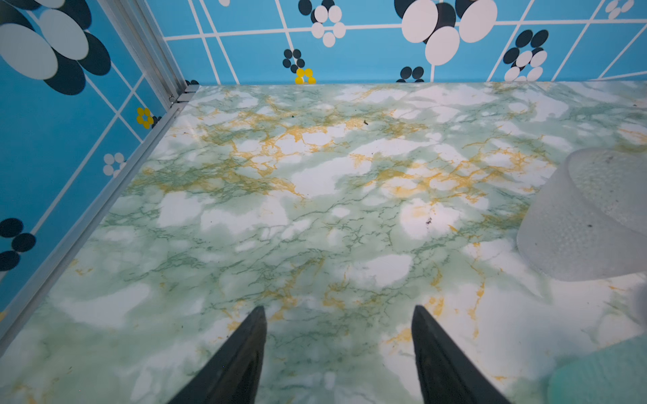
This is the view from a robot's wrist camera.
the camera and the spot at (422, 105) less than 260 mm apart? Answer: no
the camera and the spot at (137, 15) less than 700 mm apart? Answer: yes
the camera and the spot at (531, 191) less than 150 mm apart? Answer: no
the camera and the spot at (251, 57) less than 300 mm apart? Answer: no
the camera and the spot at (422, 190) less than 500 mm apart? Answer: yes
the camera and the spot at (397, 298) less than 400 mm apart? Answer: yes
